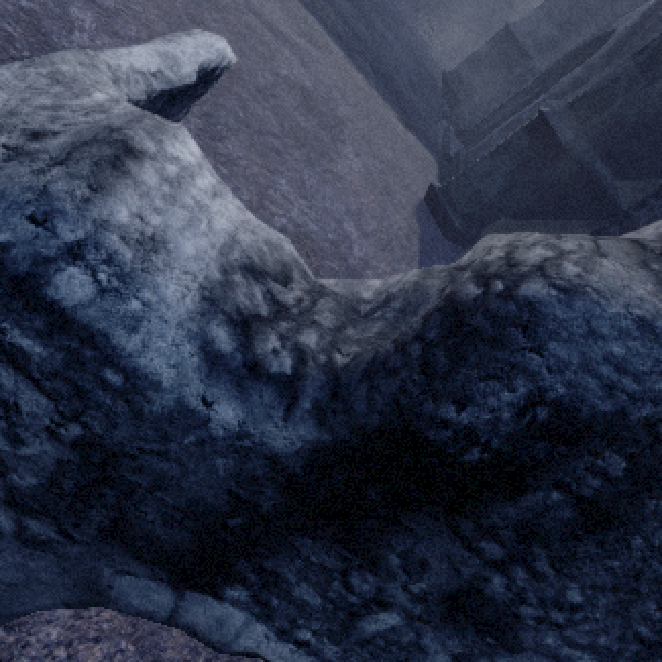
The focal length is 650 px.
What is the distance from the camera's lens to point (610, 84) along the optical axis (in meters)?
8.45

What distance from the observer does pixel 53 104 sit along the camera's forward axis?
1881mm

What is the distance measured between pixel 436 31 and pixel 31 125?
69.5ft

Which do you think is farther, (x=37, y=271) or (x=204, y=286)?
(x=204, y=286)

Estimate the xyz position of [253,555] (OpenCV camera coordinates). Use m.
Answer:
(-0.18, 0.57, 1.86)

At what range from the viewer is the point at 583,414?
142 centimetres

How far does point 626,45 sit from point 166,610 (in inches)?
490

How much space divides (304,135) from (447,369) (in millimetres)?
6975

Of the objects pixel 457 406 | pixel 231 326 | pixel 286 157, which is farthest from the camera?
pixel 286 157

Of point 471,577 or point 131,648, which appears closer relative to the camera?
point 471,577

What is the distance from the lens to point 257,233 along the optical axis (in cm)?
204

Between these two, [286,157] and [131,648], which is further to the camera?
[286,157]

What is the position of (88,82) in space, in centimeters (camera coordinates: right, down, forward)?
(-76, -80, 215)

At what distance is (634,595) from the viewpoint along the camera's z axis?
168 cm

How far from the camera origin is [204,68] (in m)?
3.12

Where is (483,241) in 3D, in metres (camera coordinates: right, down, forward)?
(0.51, -0.30, 2.11)

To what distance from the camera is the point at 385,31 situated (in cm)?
1546

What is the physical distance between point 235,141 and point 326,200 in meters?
1.32

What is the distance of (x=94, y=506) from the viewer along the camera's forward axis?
5.86 feet

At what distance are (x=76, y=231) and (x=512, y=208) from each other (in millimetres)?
9486

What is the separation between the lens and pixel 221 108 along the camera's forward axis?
673 centimetres

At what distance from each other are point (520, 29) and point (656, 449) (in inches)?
641

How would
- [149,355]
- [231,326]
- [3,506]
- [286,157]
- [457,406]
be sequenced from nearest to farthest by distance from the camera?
1. [457,406]
2. [149,355]
3. [231,326]
4. [3,506]
5. [286,157]
